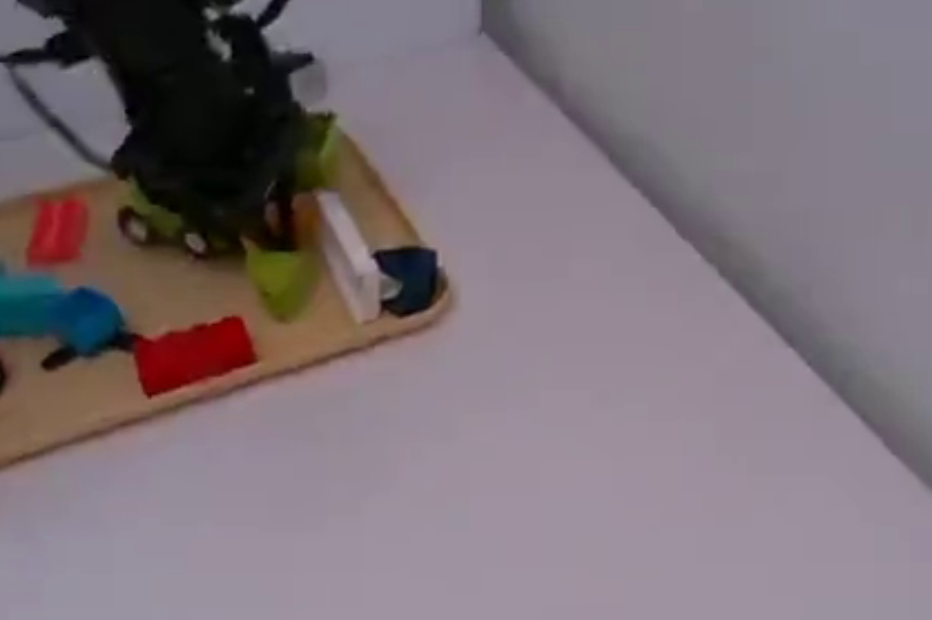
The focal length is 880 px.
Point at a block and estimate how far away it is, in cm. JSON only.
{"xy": [14, 306], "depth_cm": 52.7}
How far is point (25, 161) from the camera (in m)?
0.699
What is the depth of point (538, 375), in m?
0.520
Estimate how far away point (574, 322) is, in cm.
55.4
